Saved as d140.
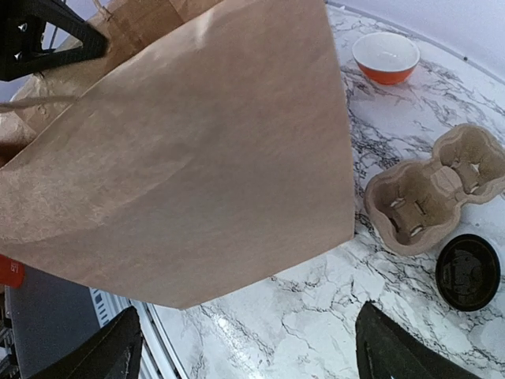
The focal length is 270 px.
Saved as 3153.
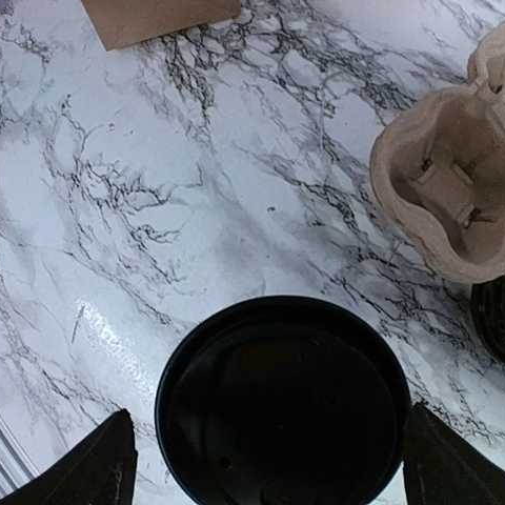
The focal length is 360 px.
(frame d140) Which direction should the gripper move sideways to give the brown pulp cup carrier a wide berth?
left

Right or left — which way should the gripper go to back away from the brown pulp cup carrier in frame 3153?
left

